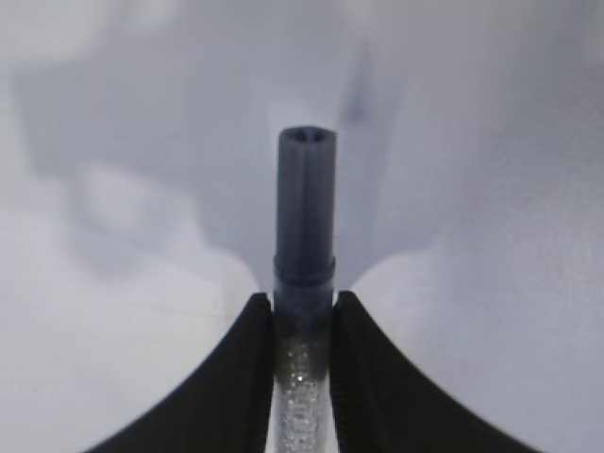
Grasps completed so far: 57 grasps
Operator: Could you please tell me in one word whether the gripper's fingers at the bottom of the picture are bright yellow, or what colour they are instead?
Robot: Black
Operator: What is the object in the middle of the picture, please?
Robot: A slim, pen-like cylinder
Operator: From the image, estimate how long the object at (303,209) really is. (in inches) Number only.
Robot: 1.4
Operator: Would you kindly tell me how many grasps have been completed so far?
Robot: So far, 57 grasps have been completed.
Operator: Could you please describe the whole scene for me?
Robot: A slim, dark, cylindrical object stands between two black gripper fingers, with its lower part looking lighter and speckled. Behind it is a pale, bluish-white surface with soft grey shadows across it. The picture is somewhat blurry, and nothing else stands out clearly.
